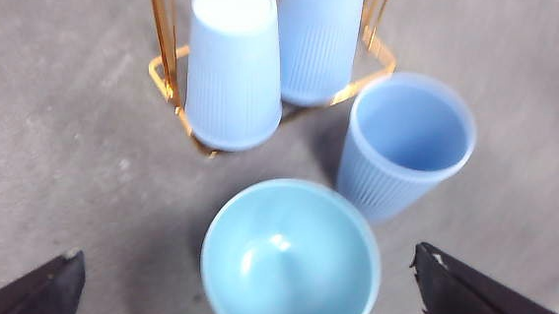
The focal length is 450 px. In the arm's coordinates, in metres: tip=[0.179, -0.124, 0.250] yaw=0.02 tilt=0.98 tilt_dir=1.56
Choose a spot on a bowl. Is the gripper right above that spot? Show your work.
Bowl: pixel (289, 264)
Where the gripper would land: below the image
Error right in the image ≈ 0.036 m
Error up in the image ≈ 0.086 m
Image right, in the arm's axes = (cos(yaw), sin(yaw)) = (cos(0.02), sin(0.02)) = (1.000, 0.020)
Image up, in the arm's axes = (-sin(yaw), cos(yaw)) = (-0.020, 1.000)
Move = error right · image right + error up · image up = 0.036 · (1.000, 0.020) + 0.086 · (-0.020, 1.000) = (0.034, 0.087) m
New position = tip + move = (0.179, -0.124) + (0.034, 0.087) = (0.213, -0.037) m
Distance to move = √(0.034² + 0.087²) = 0.093 m
Lined up (within 0.02 m)? 0.093 ≥ 0.02, so no
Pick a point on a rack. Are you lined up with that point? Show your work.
Rack: pixel (165, 24)
Where the gripper would land: below the image
Error right in the image ≈ -0.063 m
Error up in the image ≈ 0.239 m
Image right, in the arm's axes = (cos(yaw), sin(yaw)) = (cos(0.02), sin(0.02)) = (1.000, 0.020)
Image up, in the arm's axes = (-sin(yaw), cos(yaw)) = (-0.020, 1.000)
Move = error right · image right + error up · image up = -0.063 · (1.000, 0.020) + 0.239 · (-0.020, 1.000) = (-0.068, 0.238) m
New position = tip + move = (0.179, -0.124) + (-0.068, 0.238) = (0.111, 0.114) m
Distance to move = √((-0.068)² + 0.238²) = 0.248 m
Lined up (within 0.02 m)? 0.248 ≥ 0.02, so no
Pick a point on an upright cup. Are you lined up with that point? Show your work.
Upright cup: pixel (407, 144)
Where the gripper would land: below the image
Error right in the image ≈ 0.131 m
Error up in the image ≈ 0.167 m
Image right, in the arm's axes = (cos(yaw), sin(yaw)) = (cos(0.02), sin(0.02)) = (1.000, 0.020)
Image up, in the arm's axes = (-sin(yaw), cos(yaw)) = (-0.020, 1.000)
Move = error right · image right + error up · image up = 0.131 · (1.000, 0.020) + 0.167 · (-0.020, 1.000) = (0.128, 0.170) m
New position = tip + move = (0.179, -0.124) + (0.128, 0.170) = (0.307, 0.046) m
Distance to move = √(0.128² + 0.170²) = 0.213 m
Lined up (within 0.02 m)? 0.213 ≥ 0.02, so no
